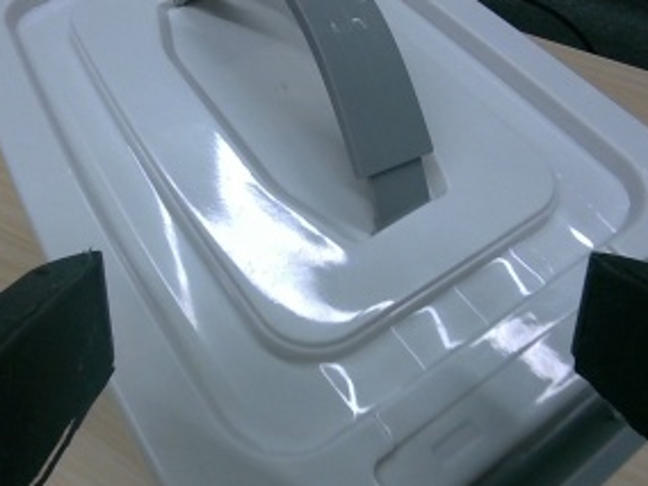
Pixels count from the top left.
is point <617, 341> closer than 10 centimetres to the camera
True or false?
true
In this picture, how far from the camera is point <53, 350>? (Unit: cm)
Somewhere near 6.7 centimetres.
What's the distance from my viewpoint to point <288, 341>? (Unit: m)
0.134 metres.
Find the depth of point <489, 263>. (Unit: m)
Roughly 0.160 metres from the viewpoint.
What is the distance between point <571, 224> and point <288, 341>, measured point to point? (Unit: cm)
Roughly 10.4 centimetres in a straight line.
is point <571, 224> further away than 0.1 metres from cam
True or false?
true
